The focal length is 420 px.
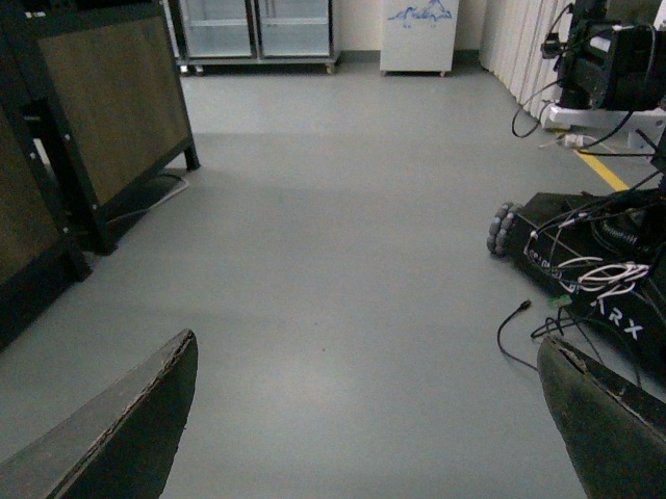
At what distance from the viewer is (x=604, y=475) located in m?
0.078

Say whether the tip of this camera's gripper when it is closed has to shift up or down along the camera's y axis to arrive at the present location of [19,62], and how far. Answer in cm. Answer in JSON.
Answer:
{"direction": "up", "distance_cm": 45.7}

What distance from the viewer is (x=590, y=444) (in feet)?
0.267

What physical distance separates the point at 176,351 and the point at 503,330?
36.80 inches

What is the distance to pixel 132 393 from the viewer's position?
7.5 cm

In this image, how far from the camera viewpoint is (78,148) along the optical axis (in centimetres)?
109.5

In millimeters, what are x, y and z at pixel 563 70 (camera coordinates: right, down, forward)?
(474, -381, 845)

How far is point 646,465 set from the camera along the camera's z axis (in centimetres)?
6.9

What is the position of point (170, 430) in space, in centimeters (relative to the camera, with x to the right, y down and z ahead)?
(-3.4, 3.7, 8.5)

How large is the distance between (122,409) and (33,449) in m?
0.013

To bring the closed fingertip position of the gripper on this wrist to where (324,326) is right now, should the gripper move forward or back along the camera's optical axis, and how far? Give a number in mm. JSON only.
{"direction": "forward", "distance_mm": 822}

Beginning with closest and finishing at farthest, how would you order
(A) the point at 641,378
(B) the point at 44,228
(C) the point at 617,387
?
(C) the point at 617,387 < (A) the point at 641,378 < (B) the point at 44,228

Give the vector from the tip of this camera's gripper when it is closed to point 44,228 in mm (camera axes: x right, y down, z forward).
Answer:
(-721, -88, 913)

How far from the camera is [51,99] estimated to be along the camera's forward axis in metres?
1.010

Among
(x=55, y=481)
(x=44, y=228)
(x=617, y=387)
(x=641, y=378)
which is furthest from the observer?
(x=44, y=228)

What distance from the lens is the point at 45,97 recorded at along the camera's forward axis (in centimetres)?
99.6

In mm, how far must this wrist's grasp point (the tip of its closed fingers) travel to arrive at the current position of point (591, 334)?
951

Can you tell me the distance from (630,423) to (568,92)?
0.937 metres

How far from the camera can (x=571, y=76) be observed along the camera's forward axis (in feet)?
2.705

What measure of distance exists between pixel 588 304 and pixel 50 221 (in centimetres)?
126.1

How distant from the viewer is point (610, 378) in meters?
0.080

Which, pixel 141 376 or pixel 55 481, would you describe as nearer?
pixel 55 481

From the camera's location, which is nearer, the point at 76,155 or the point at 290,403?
the point at 290,403

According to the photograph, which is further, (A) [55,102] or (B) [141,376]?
(A) [55,102]

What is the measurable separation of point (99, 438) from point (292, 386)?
2.492 feet

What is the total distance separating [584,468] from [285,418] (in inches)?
27.71

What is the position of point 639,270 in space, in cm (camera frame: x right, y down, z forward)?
(56.1, 3.0, 75.3)
